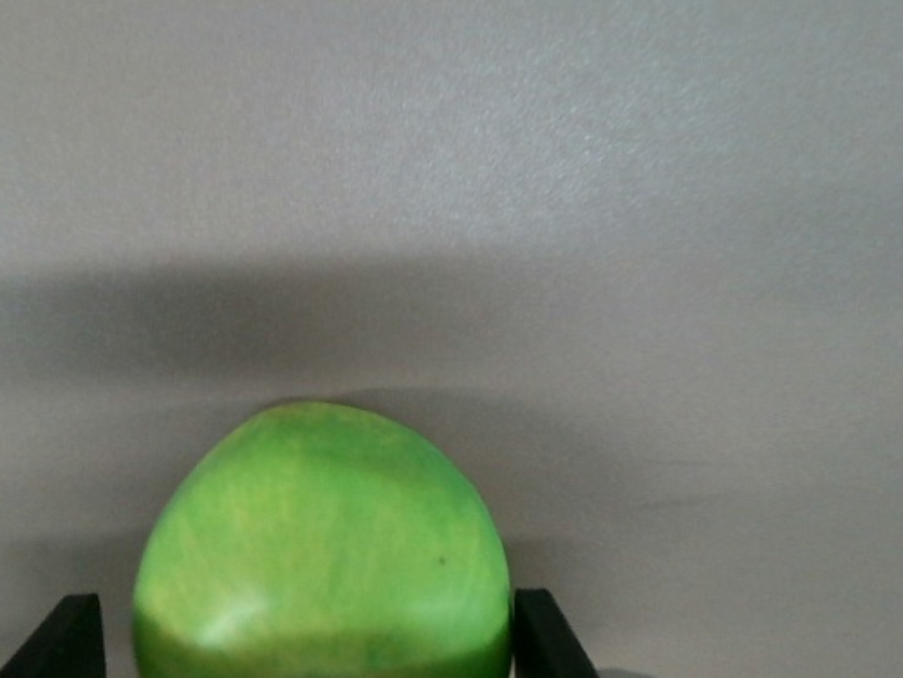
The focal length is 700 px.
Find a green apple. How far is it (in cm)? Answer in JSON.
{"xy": [324, 590], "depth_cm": 12.0}
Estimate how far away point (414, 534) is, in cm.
12.7
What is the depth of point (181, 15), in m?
0.160
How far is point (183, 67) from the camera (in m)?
0.163
